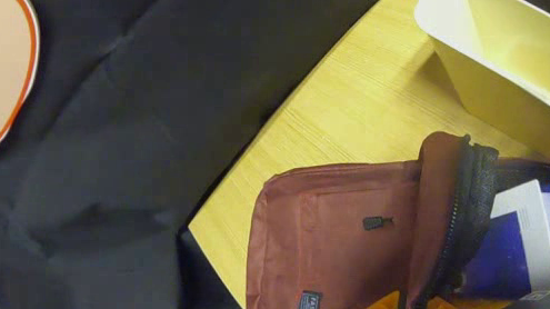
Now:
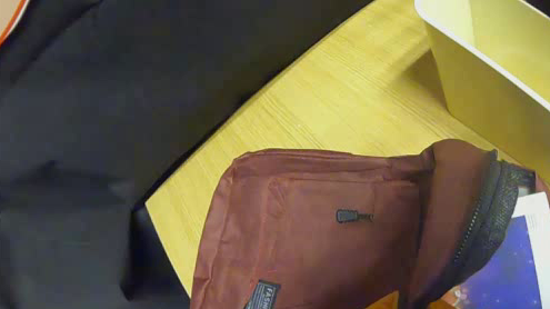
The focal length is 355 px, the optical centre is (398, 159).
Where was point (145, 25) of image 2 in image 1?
[157, 66]
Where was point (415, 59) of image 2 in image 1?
[424, 59]
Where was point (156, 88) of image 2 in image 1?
[180, 121]
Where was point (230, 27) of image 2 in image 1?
[240, 54]
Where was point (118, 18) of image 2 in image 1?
[130, 65]
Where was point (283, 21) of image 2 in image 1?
[291, 39]
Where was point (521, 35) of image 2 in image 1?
[523, 32]
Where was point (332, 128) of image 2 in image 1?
[356, 136]
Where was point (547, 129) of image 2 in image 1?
out of view
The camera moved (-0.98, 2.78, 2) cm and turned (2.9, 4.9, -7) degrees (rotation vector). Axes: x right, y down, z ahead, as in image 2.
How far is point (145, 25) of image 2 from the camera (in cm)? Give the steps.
Same point in image 1: (157, 66)
Lens distortion: too large to triangulate
Depth by eye ≈ 28.4 cm
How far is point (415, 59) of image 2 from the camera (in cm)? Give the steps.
Same point in image 1: (424, 59)
Lens distortion: too large to triangulate
Depth by eye ≈ 53.1 cm
